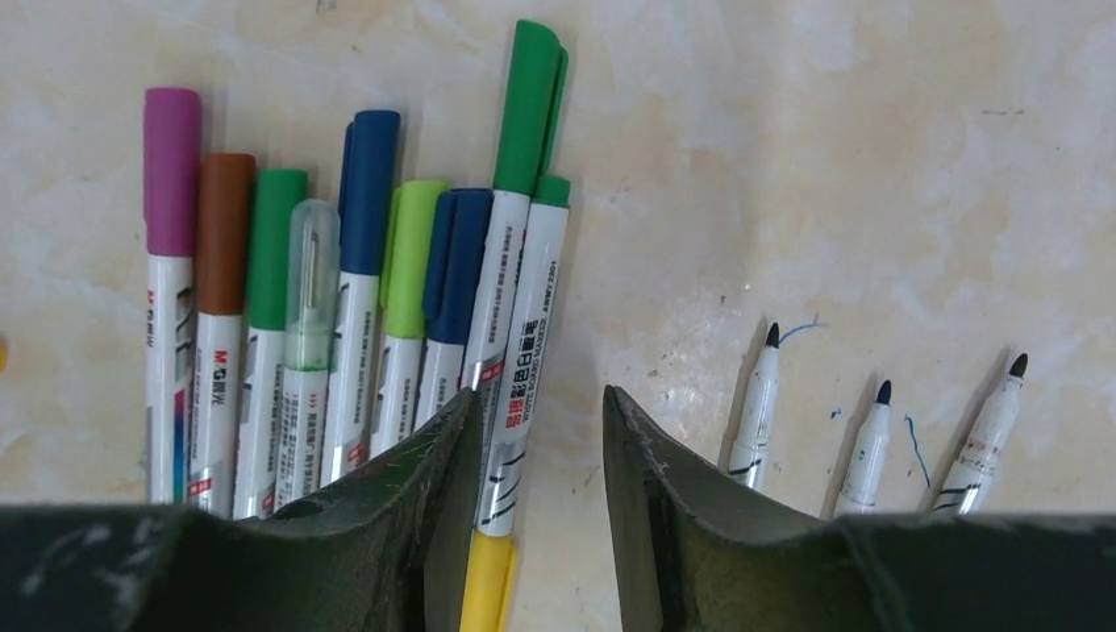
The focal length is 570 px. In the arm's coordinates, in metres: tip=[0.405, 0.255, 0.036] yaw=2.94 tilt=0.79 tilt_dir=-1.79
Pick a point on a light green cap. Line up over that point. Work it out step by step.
Light green cap: pixel (416, 194)
Spot straight below the gripper: (543, 392)
Error right in the picture ≈ -0.033 m
Error up in the picture ≈ 0.052 m
Picture right, in the arm's axes = (cos(yaw), sin(yaw)) = (cos(2.94), sin(2.94)) = (-0.980, 0.200)
Picture up, in the arm's axes = (-sin(yaw), cos(yaw)) = (-0.200, -0.980)
Move = error right × picture right + error up × picture up = -0.033 × (-0.980, 0.200) + 0.052 × (-0.200, -0.980) = (0.022, -0.058) m
New position = tip + move = (0.405, 0.255) + (0.022, -0.058) = (0.427, 0.197) m
Length of the move = √(0.022² + (-0.058)²) = 0.062 m
Lined up to begin with (within 0.02 m)? 0.062 ≥ 0.02, so no
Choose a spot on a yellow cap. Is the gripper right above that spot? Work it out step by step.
Yellow cap: pixel (490, 573)
Spot straight below the gripper: (543, 392)
Error right in the picture ≈ -0.015 m
Error up in the picture ≈ -0.053 m
Picture right, in the arm's axes = (cos(yaw), sin(yaw)) = (cos(2.94), sin(2.94)) = (-0.980, 0.200)
Picture up, in the arm's axes = (-sin(yaw), cos(yaw)) = (-0.200, -0.980)
Move = error right × picture right + error up × picture up = -0.015 × (-0.980, 0.200) + (-0.053) × (-0.200, -0.980) = (0.025, 0.049) m
New position = tip + move = (0.405, 0.255) + (0.025, 0.049) = (0.430, 0.304) m
Length of the move = √(0.025² + 0.049²) = 0.055 m
Lined up (within 0.02 m)? 0.055 ≥ 0.02, so no
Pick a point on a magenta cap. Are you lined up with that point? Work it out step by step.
Magenta cap: pixel (173, 104)
Spot straight below the gripper: (543, 392)
Error right in the picture ≈ -0.092 m
Error up in the picture ≈ 0.073 m
Picture right, in the arm's axes = (cos(yaw), sin(yaw)) = (cos(2.94), sin(2.94)) = (-0.980, 0.200)
Picture up, in the arm's axes = (-sin(yaw), cos(yaw)) = (-0.200, -0.980)
Move = error right × picture right + error up × picture up = -0.092 × (-0.980, 0.200) + 0.073 × (-0.200, -0.980) = (0.076, -0.090) m
New position = tip + move = (0.405, 0.255) + (0.076, -0.090) = (0.481, 0.165) m
Length of the move = √(0.076² + (-0.090)²) = 0.118 m
Lined up (within 0.02 m)? 0.118 ≥ 0.02, so no
